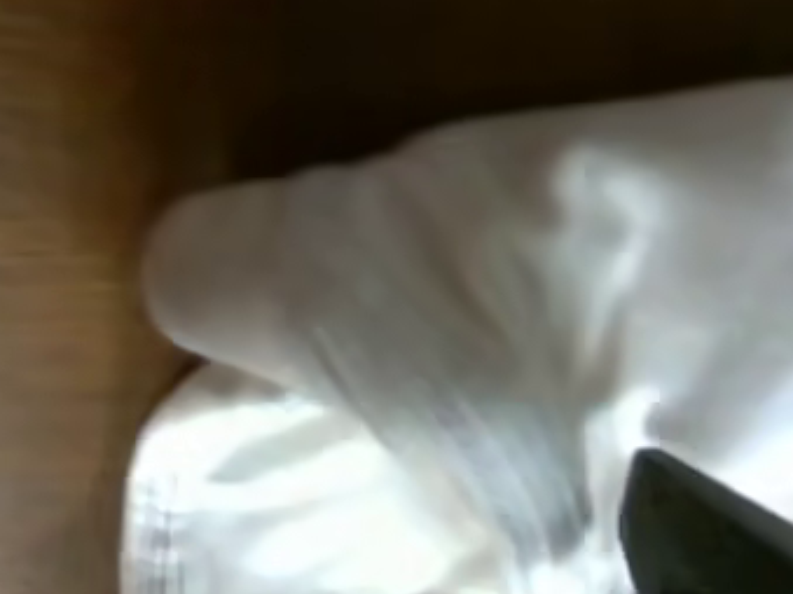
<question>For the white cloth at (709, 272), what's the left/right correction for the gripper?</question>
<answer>My estimate is 62 mm to the right.</answer>
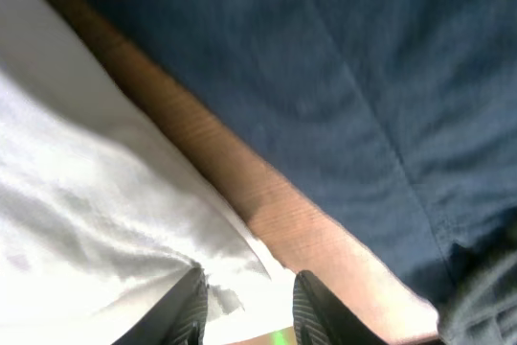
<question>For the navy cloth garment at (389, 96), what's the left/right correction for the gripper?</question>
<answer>My estimate is 29 mm to the right.</answer>
